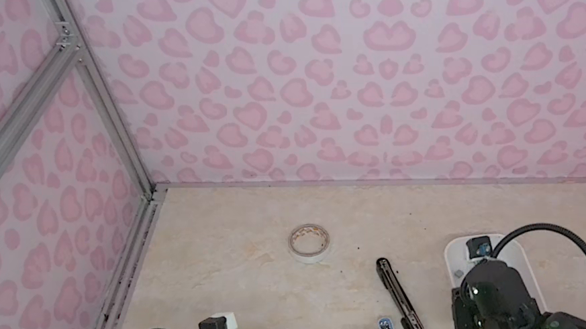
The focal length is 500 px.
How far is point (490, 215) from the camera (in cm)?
118.8
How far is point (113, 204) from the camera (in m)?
1.14
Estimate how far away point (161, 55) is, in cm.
100.1
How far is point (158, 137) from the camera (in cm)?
116.5
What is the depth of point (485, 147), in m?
1.19
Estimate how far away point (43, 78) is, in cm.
85.6
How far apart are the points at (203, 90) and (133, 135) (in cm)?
22.0
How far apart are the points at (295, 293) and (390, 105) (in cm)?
45.6
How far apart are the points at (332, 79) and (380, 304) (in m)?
0.48
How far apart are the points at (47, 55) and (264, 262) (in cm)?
55.6
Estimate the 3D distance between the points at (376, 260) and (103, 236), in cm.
59.6
